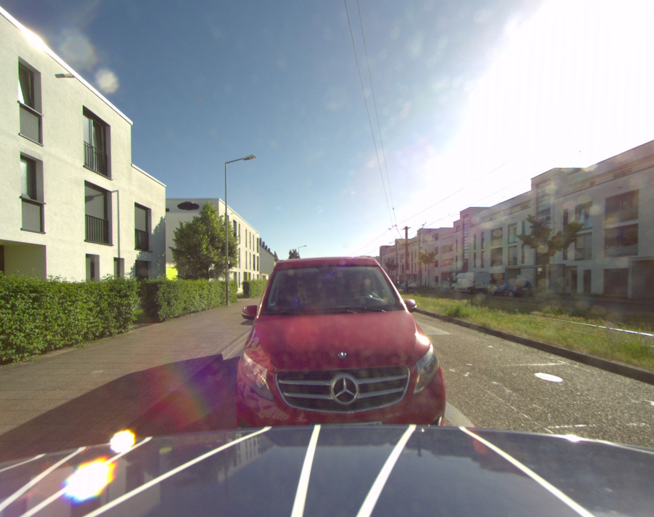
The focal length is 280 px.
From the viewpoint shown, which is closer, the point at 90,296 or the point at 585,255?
the point at 90,296

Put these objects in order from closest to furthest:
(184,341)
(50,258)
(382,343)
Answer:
1. (382,343)
2. (184,341)
3. (50,258)

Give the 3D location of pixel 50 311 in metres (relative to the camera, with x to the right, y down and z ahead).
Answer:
(-5.41, 1.04, 5.23)

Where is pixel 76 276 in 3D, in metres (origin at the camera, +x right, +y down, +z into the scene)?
(-9.33, 0.71, 10.10)

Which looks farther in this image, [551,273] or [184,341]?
[551,273]

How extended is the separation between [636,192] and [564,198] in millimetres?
6011

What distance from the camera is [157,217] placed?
51.7 feet

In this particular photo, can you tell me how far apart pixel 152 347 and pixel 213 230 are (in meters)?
11.4

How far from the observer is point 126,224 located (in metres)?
13.1

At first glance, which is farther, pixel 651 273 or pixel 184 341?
pixel 651 273

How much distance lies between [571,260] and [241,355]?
35.9m

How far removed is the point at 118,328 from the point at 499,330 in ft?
33.6

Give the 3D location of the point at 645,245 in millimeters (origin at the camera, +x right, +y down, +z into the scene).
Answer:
(24349, -836, 22588)

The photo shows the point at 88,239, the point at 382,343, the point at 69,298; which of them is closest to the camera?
the point at 382,343

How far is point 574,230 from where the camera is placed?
22945 mm

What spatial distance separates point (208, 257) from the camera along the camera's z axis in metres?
16.1

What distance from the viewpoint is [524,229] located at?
116 ft

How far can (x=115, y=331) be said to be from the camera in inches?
273

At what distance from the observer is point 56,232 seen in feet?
31.0

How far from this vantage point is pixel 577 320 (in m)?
10.7

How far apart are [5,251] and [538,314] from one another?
20.5 metres

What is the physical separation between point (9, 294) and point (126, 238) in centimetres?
961

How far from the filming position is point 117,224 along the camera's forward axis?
12487mm
